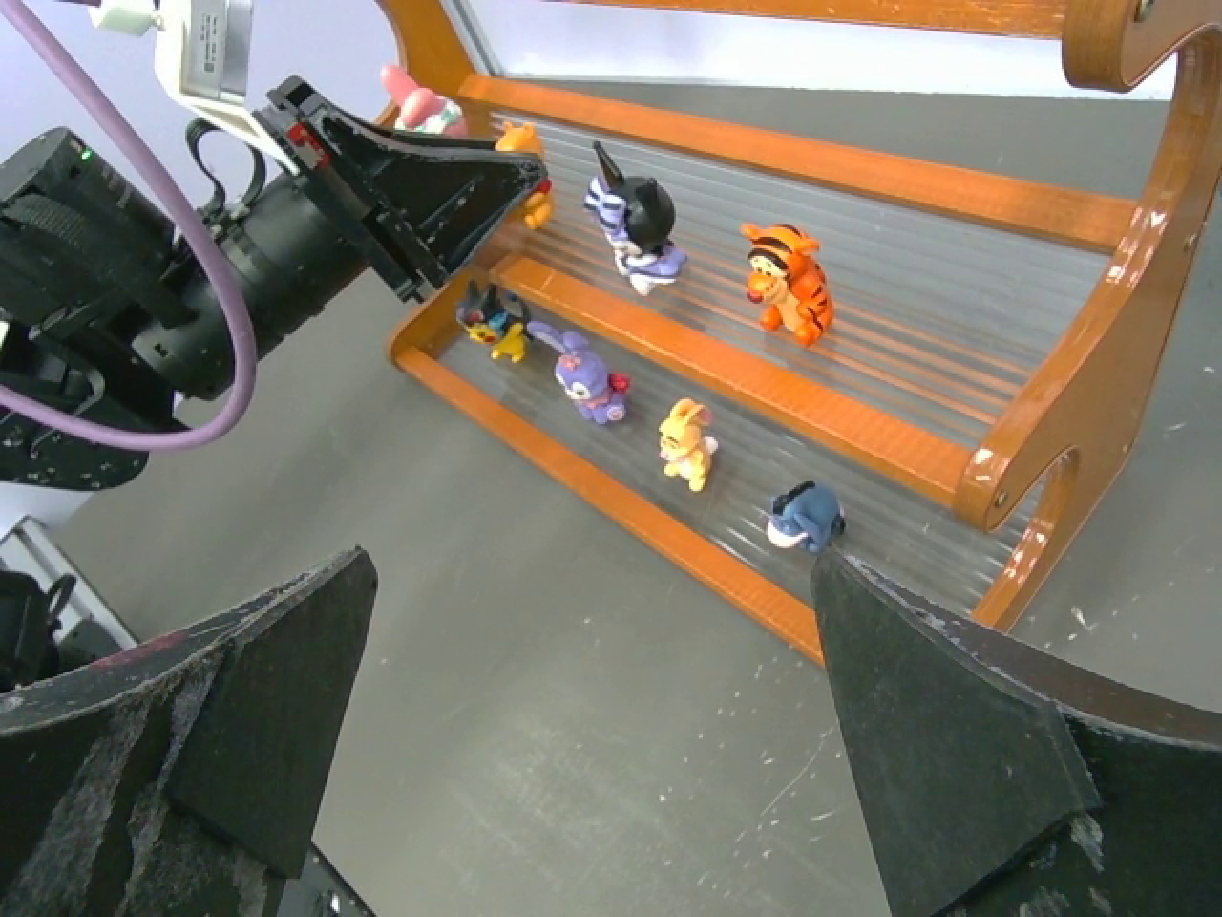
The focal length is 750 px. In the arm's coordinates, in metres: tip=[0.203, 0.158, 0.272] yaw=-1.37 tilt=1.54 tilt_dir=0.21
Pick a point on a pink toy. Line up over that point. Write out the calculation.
Pink toy: pixel (426, 113)
Where the gripper would land: (794, 838)
Gap right in the picture ≈ -0.125 m
Gap up in the picture ≈ 0.350 m
Picture right, in the arm's axes = (cos(yaw), sin(yaw)) = (cos(-1.37), sin(-1.37)) = (0.199, -0.980)
Picture up, in the arm's axes = (-sin(yaw), cos(yaw)) = (0.980, 0.199)
Move = gap right × picture right + gap up × picture up = -0.125 × (0.199, -0.980) + 0.350 × (0.980, 0.199) = (0.318, 0.192) m
Target = tip + move = (0.203, 0.158) + (0.318, 0.192) = (0.521, 0.350) m
Distance to move = √(0.318² + 0.192²) = 0.371 m
Lined up to begin with (within 0.02 m)? 0.371 ≥ 0.02, so no
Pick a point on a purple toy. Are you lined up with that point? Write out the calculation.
Purple toy: pixel (596, 390)
Where the gripper would land: (794, 838)
Gap right in the picture ≈ -0.078 m
Gap up in the picture ≈ 0.257 m
Picture right, in the arm's axes = (cos(yaw), sin(yaw)) = (cos(-1.37), sin(-1.37)) = (0.199, -0.980)
Picture up, in the arm's axes = (-sin(yaw), cos(yaw)) = (0.980, 0.199)
Move = gap right × picture right + gap up × picture up = -0.078 × (0.199, -0.980) + 0.257 × (0.980, 0.199) = (0.236, 0.128) m
Target = tip + move = (0.203, 0.158) + (0.236, 0.128) = (0.439, 0.286) m
Distance to move = √(0.236² + 0.128²) = 0.268 m
Lined up (within 0.02 m)? 0.268 ≥ 0.02, so no
